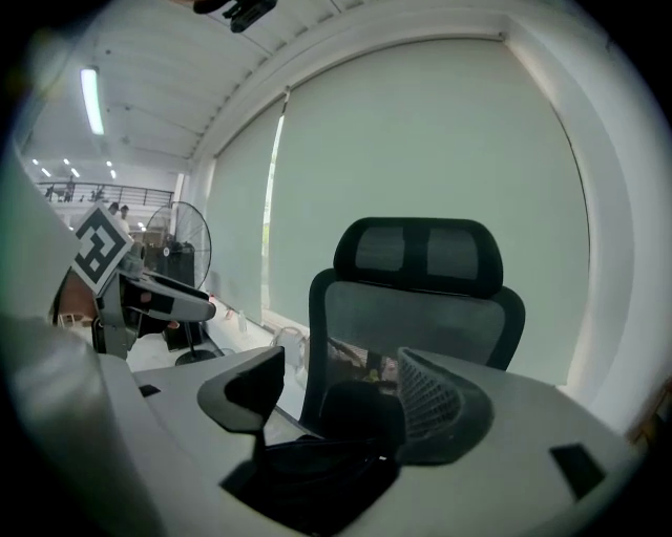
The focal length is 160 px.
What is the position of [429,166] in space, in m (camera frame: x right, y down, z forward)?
(0.388, -0.439, 0.550)

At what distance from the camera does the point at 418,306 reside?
357mm

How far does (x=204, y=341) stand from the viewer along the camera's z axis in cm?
146.3

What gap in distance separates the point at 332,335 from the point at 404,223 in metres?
0.365

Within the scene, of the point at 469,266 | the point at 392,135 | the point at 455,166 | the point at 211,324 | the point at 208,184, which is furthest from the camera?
the point at 208,184

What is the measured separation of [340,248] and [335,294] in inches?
5.74

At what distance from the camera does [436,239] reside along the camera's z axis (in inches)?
13.09

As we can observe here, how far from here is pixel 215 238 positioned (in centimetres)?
174.9

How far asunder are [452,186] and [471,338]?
1.844 ft

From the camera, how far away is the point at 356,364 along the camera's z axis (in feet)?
1.323

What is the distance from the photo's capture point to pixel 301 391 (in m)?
0.723

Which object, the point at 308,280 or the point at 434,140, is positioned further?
the point at 308,280

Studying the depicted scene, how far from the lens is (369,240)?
1.284ft

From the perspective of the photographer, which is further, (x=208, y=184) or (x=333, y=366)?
(x=208, y=184)

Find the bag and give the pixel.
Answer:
(334, 474)

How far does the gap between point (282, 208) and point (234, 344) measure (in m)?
1.118

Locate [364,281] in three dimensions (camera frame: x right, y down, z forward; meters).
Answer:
(0.070, 0.032, 0.413)

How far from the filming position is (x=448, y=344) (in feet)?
1.038
